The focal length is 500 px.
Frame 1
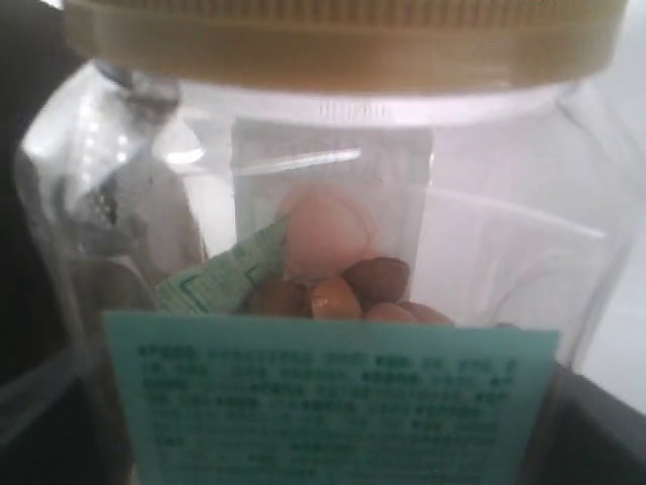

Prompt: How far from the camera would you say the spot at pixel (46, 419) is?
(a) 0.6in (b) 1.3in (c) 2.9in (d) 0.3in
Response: c

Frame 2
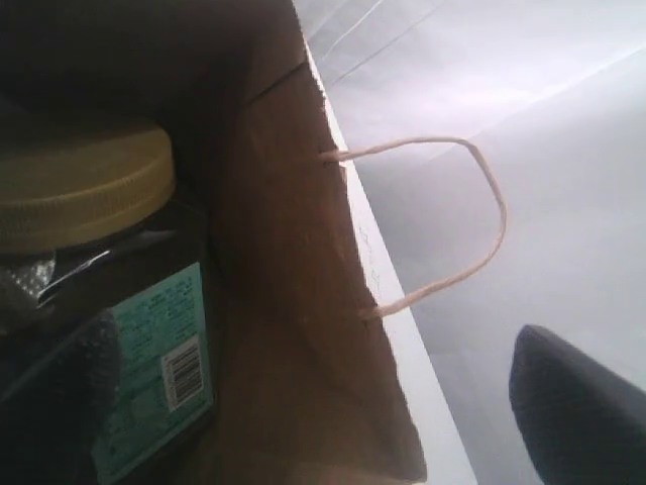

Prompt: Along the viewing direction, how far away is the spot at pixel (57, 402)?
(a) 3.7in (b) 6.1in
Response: a

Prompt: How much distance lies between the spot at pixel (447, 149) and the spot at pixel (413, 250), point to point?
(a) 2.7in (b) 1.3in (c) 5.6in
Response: c

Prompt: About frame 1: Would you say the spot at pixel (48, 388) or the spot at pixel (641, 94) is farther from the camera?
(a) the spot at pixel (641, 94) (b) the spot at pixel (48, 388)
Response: a

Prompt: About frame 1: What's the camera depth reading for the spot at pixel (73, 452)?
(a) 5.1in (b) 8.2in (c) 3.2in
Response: c

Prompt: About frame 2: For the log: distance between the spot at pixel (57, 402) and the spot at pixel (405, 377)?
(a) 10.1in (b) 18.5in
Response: b

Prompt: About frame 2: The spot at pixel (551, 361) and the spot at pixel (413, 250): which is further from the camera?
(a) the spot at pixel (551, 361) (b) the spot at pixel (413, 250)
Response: b

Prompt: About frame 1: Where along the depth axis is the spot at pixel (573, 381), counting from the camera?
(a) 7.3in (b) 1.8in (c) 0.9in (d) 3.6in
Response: d

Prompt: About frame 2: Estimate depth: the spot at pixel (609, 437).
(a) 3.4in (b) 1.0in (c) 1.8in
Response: a

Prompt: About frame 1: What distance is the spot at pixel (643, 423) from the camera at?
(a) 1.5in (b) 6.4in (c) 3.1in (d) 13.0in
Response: c

